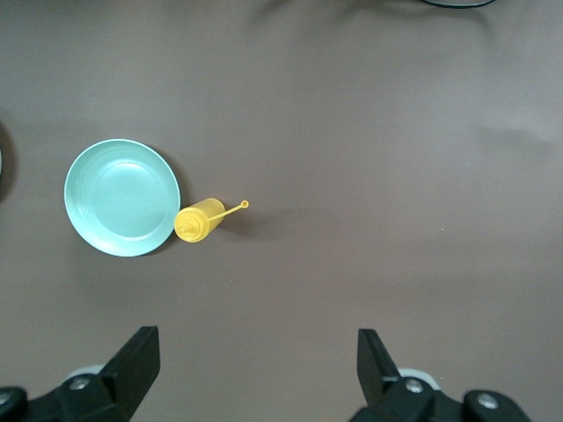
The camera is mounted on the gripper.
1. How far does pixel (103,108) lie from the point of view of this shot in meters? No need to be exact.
Approx. 0.57 metres
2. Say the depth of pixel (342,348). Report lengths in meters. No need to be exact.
Approx. 0.62 metres
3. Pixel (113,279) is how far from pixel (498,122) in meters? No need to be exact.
Approx. 0.72 metres
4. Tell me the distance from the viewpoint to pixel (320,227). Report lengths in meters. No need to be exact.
Approx. 0.59 metres
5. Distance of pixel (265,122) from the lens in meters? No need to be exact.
Approx. 0.57 metres
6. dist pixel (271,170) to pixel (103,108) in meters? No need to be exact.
Approx. 0.30 metres
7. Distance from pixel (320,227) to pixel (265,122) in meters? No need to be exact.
Approx. 0.20 metres
